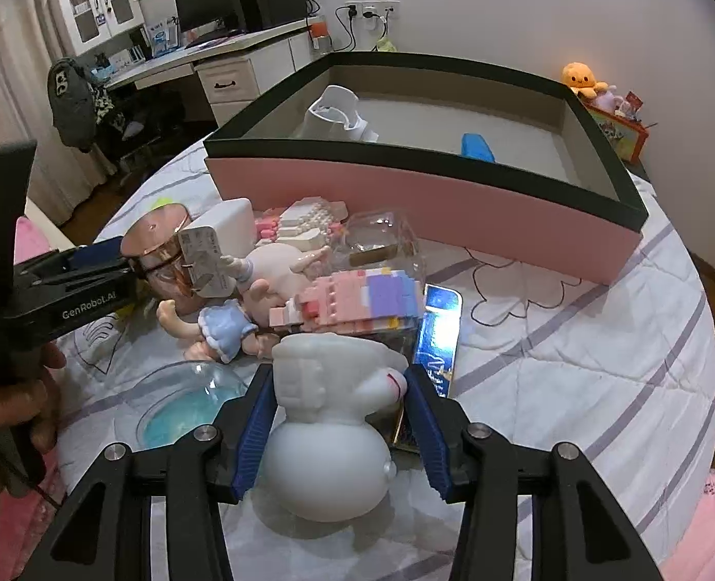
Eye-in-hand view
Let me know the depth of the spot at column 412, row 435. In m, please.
Roughly 0.112 metres.

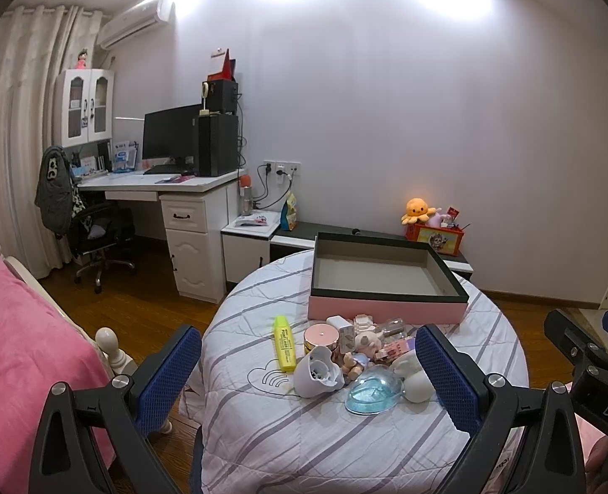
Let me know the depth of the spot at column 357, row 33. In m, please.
Roughly 1.168 metres.

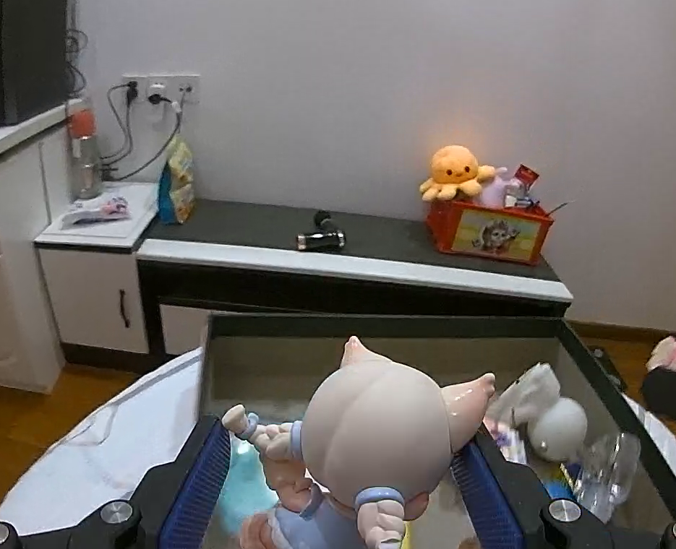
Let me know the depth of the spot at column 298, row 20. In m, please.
Roughly 1.092 metres.

